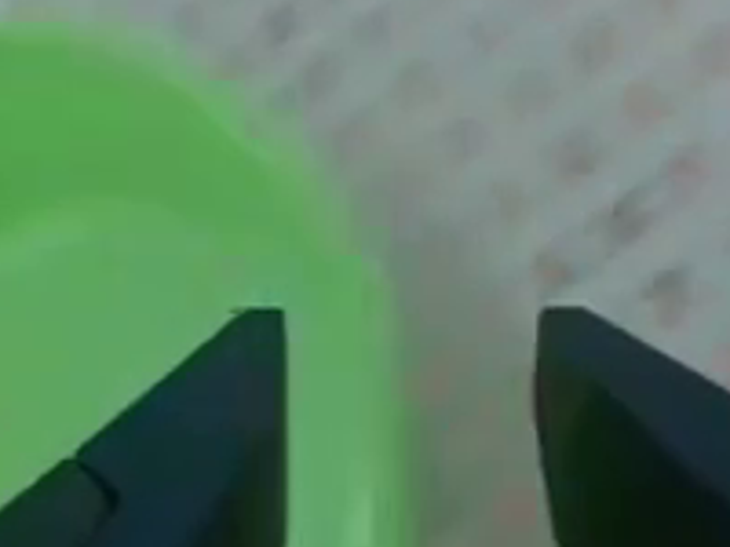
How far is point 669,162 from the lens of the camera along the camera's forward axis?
0.961 feet

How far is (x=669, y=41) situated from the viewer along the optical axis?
0.30 m

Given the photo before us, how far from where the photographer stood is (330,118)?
12.73 inches

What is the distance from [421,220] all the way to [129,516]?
0.24m

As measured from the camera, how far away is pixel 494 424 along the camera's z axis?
0.29 meters

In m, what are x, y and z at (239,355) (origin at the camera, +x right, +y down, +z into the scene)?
(-0.010, 0.006, 0.095)

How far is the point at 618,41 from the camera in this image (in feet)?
0.99

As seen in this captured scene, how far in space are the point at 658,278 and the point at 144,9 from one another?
0.17m

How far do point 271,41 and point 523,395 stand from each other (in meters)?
0.12

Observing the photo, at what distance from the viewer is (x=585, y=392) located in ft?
0.31

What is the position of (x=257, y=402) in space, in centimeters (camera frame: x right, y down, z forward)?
(-0.8, 0.9, 8.7)

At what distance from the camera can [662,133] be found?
0.29m

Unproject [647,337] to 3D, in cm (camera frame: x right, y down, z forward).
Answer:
(6.7, 1.5, 28.8)

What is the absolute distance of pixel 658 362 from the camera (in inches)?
3.75

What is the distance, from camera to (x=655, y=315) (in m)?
0.29
